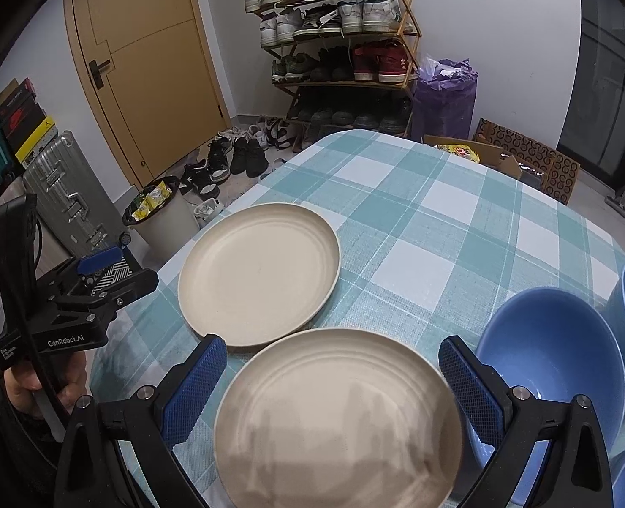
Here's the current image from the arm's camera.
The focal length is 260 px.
How much distance lies between pixel (149, 159) and pixel (482, 222), point to point? (in cm)

196.2 cm.

How far does the camera sit from pixel (149, 159)? (in cm)

150.4 cm.

I'd like the distance from the camera to pixel (131, 314). (in cm)

29.7 cm.

Estimate how far pixel (512, 145) lies from pixel (158, 154) in the physical scene. (in cm)

209.4 cm.

Work out how much farther pixel (158, 154) lies from the camera than pixel (512, 145) does. (in cm)

79.5 cm.

